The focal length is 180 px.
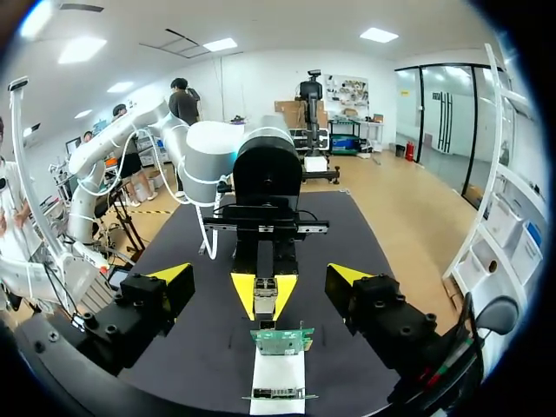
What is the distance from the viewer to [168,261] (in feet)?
1.414

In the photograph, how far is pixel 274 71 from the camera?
309.5 cm

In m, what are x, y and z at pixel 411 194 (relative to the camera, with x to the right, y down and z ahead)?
(1.972, -0.116, 1.928)

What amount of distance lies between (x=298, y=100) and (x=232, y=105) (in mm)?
1424

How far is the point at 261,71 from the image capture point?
10.201 feet

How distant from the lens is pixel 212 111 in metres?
3.597

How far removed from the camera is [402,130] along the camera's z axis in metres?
3.249

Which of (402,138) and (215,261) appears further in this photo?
(402,138)

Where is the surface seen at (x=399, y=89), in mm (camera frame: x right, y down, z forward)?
(3135, -2691, 2843)

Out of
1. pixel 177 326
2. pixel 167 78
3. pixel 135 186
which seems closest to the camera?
pixel 177 326

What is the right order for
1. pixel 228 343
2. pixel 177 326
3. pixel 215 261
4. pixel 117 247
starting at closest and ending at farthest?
pixel 228 343 < pixel 177 326 < pixel 215 261 < pixel 117 247

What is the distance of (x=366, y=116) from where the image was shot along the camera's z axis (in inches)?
133.51

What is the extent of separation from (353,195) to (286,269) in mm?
2181

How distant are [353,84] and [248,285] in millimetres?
4373

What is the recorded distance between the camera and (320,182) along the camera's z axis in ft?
8.139

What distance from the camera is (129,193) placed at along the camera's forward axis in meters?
2.448

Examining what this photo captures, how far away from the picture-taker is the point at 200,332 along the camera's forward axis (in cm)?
26.5

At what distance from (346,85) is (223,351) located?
4.385m

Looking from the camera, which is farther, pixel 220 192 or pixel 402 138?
pixel 402 138

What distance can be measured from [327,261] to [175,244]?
0.427m

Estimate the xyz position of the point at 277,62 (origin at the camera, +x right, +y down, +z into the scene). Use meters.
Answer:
(0.228, -2.915, 2.979)

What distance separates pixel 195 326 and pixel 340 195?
2.030 ft

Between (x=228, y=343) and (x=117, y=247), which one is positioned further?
(x=117, y=247)
